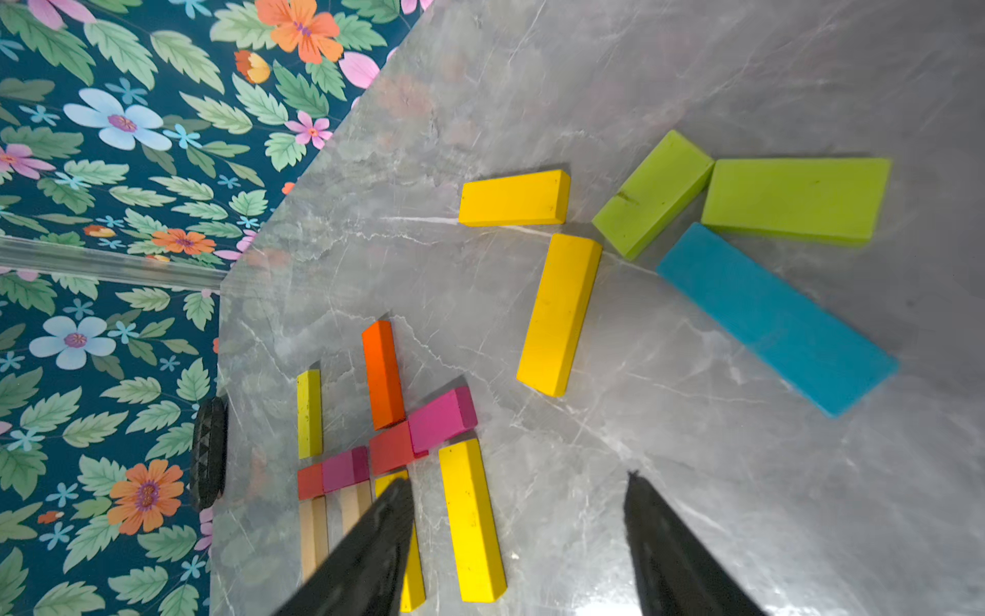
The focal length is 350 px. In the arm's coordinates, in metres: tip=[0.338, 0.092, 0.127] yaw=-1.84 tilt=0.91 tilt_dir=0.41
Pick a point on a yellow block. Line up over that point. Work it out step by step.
Yellow block: pixel (566, 281)
Going straight down, the gripper lands at: (643, 440)
Offset right in the image ≈ -0.035 m
Offset up in the image ≈ 0.084 m
Image right, in the arm's axes = (cos(yaw), sin(yaw)) = (cos(-1.84), sin(-1.84)) = (-0.266, -0.964)
Image up, in the arm's axes = (-sin(yaw), cos(yaw)) = (0.964, -0.266)
Move = offset right × image right + offset up × image up = -0.035 × (-0.266, -0.964) + 0.084 × (0.964, -0.266) = (0.090, 0.011) m
New position = tip + move = (0.338, 0.092) + (0.090, 0.011) = (0.428, 0.103) m
Length of the move = √(0.090² + 0.011²) = 0.091 m
Lined up to begin with (within 0.02 m)? 0.091 ≥ 0.02, so no
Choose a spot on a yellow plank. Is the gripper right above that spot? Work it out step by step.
Yellow plank: pixel (521, 199)
Going straight down, the gripper lands at: (643, 440)
Offset right in the image ≈ -0.065 m
Offset up in the image ≈ 0.142 m
Image right, in the arm's axes = (cos(yaw), sin(yaw)) = (cos(-1.84), sin(-1.84)) = (-0.266, -0.964)
Image up, in the arm's axes = (-sin(yaw), cos(yaw)) = (0.964, -0.266)
Move = offset right × image right + offset up × image up = -0.065 × (-0.266, -0.964) + 0.142 × (0.964, -0.266) = (0.154, 0.025) m
New position = tip + move = (0.338, 0.092) + (0.154, 0.025) = (0.492, 0.117) m
Length of the move = √(0.154² + 0.025²) = 0.156 m
Lined up (within 0.02 m)? 0.156 ≥ 0.02, so no
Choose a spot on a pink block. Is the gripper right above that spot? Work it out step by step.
Pink block: pixel (446, 418)
Going straight down, the gripper lands at: (643, 440)
Offset right in the image ≈ -0.138 m
Offset up in the image ≈ 0.002 m
Image right, in the arm's axes = (cos(yaw), sin(yaw)) = (cos(-1.84), sin(-1.84)) = (-0.266, -0.964)
Image up, in the arm's axes = (-sin(yaw), cos(yaw)) = (0.964, -0.266)
Move = offset right × image right + offset up × image up = -0.138 × (-0.266, -0.964) + 0.002 × (0.964, -0.266) = (0.039, 0.133) m
New position = tip + move = (0.338, 0.092) + (0.039, 0.133) = (0.377, 0.225) m
Length of the move = √(0.039² + 0.133²) = 0.139 m
Lined up (within 0.02 m)? 0.139 ≥ 0.02, so no
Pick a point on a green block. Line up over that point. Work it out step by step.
Green block: pixel (668, 178)
Going straight down, the gripper lands at: (643, 440)
Offset right in the image ≈ 0.027 m
Offset up in the image ≈ 0.126 m
Image right, in the arm's axes = (cos(yaw), sin(yaw)) = (cos(-1.84), sin(-1.84)) = (-0.266, -0.964)
Image up, in the arm's axes = (-sin(yaw), cos(yaw)) = (0.964, -0.266)
Move = offset right × image right + offset up × image up = 0.027 × (-0.266, -0.964) + 0.126 × (0.964, -0.266) = (0.114, -0.060) m
New position = tip + move = (0.338, 0.092) + (0.114, -0.060) = (0.452, 0.032) m
Length of the move = √(0.114² + (-0.060)²) = 0.129 m
Lined up to begin with (within 0.02 m)? 0.129 ≥ 0.02, so no
